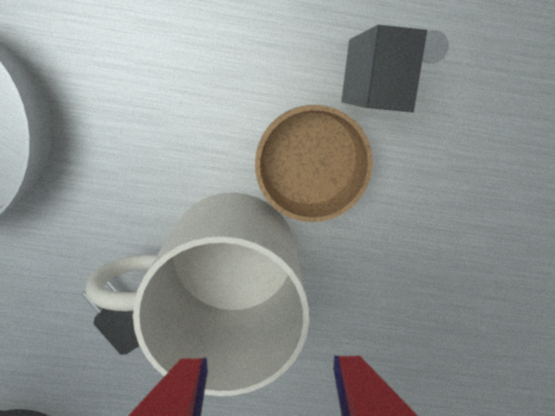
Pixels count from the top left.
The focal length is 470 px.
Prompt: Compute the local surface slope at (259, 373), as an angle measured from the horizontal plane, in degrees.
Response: 90

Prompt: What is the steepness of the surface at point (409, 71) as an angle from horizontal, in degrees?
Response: 0

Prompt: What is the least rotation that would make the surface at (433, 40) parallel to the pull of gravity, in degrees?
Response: 90

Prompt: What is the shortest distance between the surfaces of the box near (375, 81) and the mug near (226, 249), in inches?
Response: 3

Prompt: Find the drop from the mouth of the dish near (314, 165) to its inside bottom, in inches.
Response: 1

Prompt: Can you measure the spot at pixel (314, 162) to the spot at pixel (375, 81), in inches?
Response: 4

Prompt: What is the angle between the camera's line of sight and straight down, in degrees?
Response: 15

